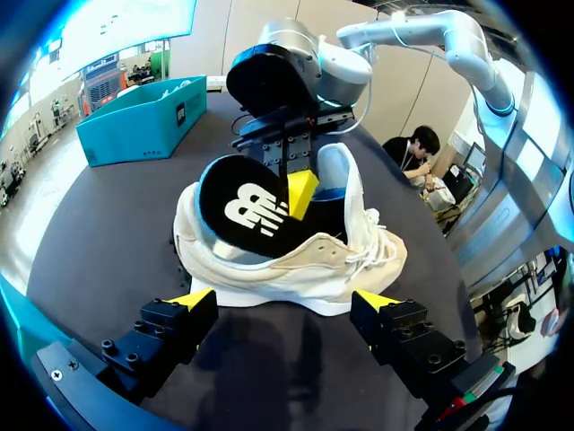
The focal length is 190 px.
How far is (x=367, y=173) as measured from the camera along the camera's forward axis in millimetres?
434

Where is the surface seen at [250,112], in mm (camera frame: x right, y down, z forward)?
(-36, -112, 173)

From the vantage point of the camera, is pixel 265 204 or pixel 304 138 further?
pixel 304 138

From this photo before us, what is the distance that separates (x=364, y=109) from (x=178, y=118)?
2136 mm

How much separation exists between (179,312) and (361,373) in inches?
8.67

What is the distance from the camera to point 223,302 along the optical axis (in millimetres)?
190

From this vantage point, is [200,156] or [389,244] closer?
[389,244]

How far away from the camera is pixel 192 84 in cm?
38.7

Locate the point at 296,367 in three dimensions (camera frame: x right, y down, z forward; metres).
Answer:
(0.012, 0.161, 0.161)

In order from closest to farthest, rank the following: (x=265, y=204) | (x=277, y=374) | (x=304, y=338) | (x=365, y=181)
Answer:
(x=265, y=204) < (x=277, y=374) < (x=304, y=338) < (x=365, y=181)

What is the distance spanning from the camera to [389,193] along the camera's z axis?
39.7 centimetres

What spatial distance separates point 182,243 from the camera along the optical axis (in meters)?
0.13

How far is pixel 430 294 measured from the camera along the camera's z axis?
0.782ft

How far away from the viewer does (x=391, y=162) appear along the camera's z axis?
51.9 cm

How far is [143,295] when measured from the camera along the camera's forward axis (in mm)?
176

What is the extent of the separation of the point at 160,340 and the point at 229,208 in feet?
0.25

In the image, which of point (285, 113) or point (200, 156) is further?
point (200, 156)

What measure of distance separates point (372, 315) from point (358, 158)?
18.97 inches

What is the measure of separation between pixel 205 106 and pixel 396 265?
0.73 m

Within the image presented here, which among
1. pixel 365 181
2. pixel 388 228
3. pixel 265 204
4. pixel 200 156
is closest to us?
pixel 265 204

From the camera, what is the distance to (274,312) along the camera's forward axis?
201mm

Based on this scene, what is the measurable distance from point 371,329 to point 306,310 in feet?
0.46

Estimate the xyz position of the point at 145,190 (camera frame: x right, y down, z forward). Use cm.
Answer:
(-26.4, -5.5, 28.6)
